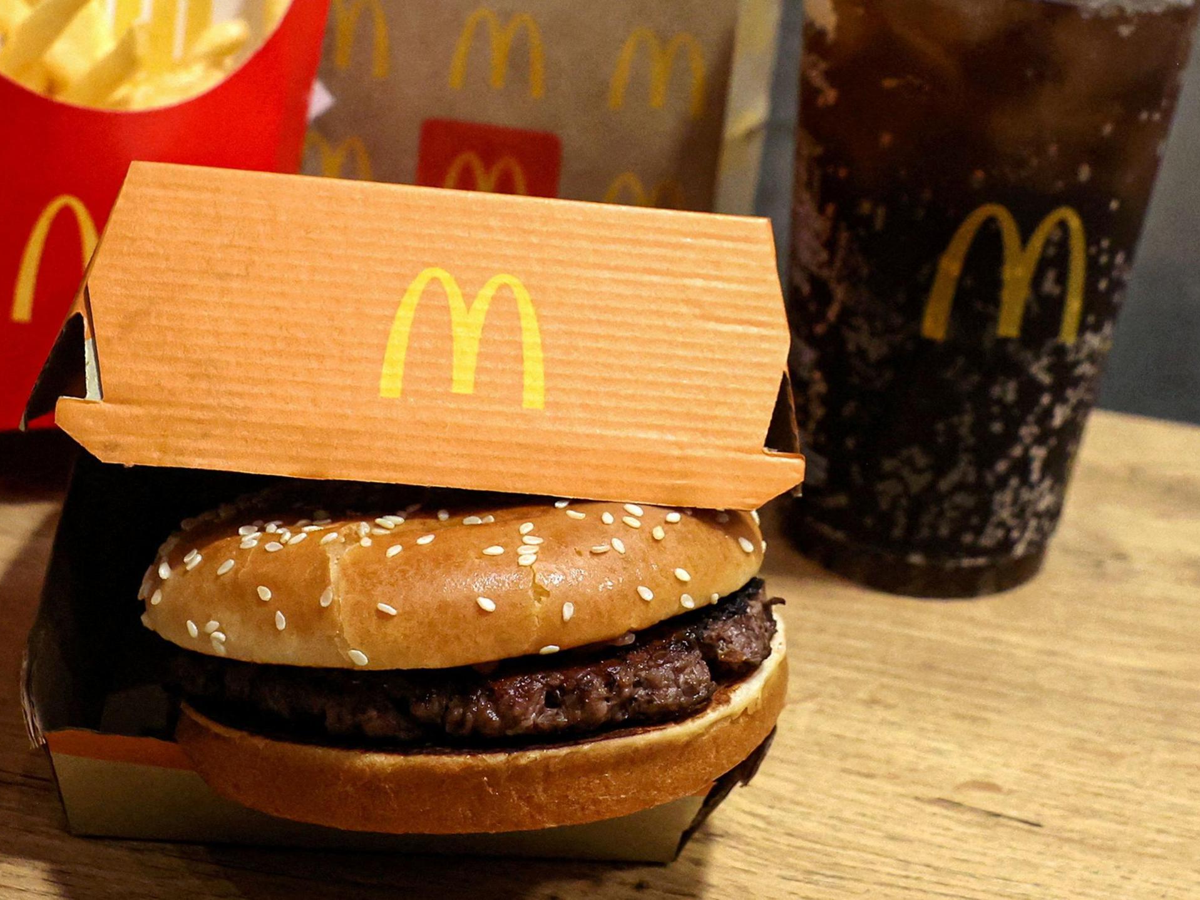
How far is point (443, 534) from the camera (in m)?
0.271
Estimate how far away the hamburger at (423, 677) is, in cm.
25.6
